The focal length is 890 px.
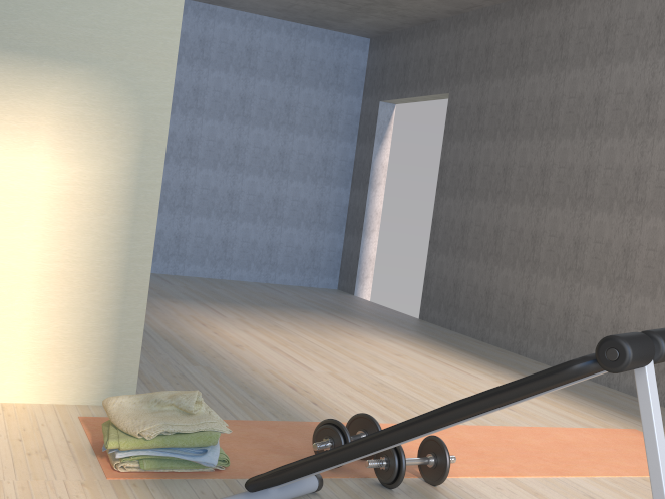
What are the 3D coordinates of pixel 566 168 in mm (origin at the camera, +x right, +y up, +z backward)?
(1672, 582, -6348)

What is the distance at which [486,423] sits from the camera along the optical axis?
4.27 meters

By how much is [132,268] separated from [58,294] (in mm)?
310

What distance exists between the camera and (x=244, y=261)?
9.38 meters

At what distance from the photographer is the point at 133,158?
11.9ft

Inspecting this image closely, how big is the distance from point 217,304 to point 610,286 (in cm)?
312

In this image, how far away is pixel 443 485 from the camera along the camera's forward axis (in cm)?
320

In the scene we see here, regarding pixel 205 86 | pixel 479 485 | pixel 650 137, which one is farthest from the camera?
pixel 205 86

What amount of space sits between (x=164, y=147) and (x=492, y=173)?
4.06 meters

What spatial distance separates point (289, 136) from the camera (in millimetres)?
9428

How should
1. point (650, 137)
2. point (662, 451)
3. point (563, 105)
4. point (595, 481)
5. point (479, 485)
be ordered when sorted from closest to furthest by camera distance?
point (662, 451), point (479, 485), point (595, 481), point (650, 137), point (563, 105)

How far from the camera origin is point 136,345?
371 centimetres

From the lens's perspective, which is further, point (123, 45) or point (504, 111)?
point (504, 111)

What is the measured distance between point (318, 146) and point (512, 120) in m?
2.99

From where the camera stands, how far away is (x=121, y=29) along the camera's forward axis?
3.56 m

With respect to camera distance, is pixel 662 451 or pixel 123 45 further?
pixel 123 45

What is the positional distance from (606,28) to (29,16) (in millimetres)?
4104

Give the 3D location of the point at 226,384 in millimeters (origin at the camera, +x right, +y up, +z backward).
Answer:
(-521, -659, -4377)

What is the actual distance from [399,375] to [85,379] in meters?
2.12

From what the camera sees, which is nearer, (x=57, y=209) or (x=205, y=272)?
(x=57, y=209)

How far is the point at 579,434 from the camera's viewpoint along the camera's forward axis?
4.28 meters

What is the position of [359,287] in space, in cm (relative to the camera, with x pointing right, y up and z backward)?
(29, -40, -943)

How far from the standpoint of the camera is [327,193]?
9661 mm
